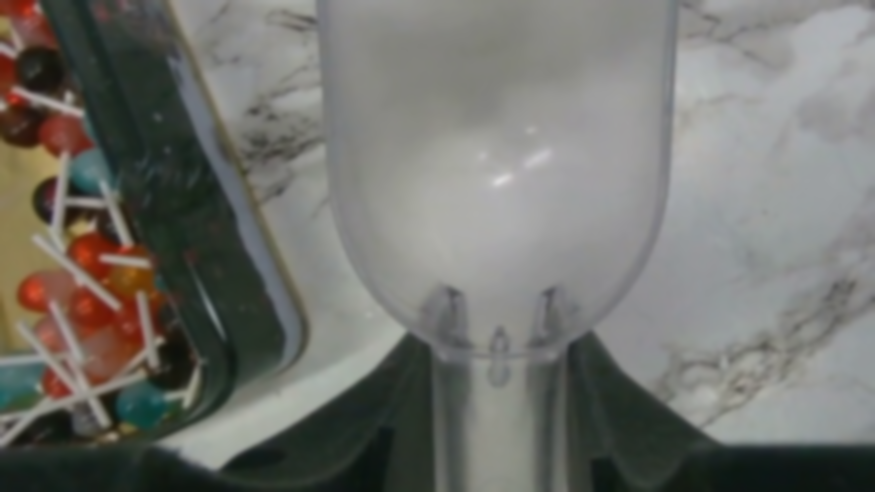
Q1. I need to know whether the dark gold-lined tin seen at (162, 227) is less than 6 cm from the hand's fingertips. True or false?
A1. False

